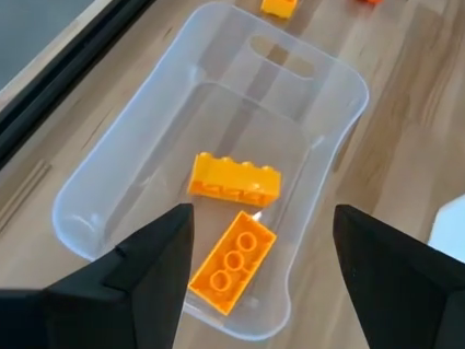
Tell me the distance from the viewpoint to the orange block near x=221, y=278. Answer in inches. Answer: 9.5
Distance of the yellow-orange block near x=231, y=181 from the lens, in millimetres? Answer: 259
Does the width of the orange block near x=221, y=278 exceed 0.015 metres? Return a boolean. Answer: True
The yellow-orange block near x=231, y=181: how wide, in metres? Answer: 0.030
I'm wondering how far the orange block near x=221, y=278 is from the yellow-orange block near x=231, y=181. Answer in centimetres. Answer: 6.8
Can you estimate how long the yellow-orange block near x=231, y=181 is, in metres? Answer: 0.065
